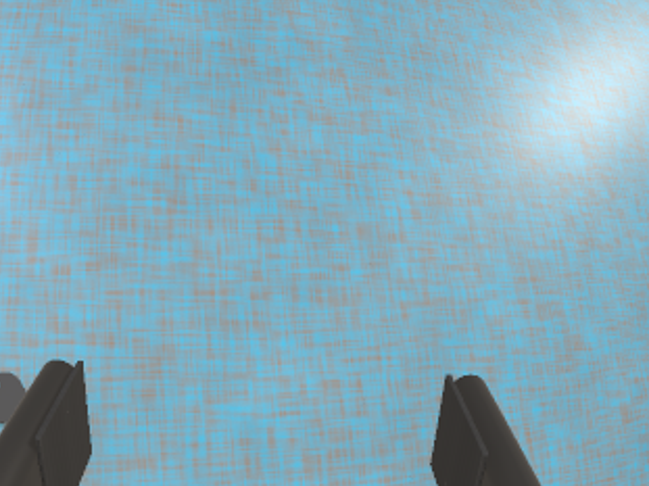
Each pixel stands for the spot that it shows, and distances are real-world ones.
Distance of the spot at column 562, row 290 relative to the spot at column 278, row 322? ~19.2 cm
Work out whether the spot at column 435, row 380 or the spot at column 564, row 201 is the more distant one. The spot at column 564, row 201
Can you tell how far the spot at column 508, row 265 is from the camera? ~40.7 cm
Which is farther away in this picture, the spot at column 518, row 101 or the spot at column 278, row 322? The spot at column 518, row 101
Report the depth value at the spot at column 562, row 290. ~41.7 cm
